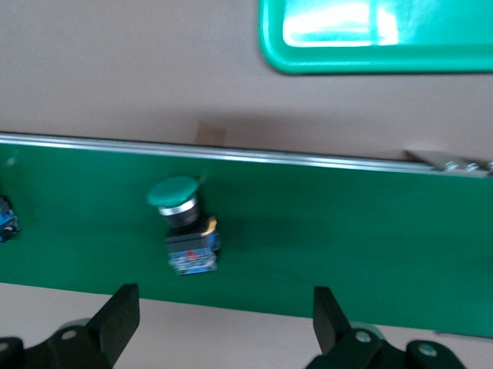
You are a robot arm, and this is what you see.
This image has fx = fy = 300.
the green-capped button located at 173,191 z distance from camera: 23.1 centimeters
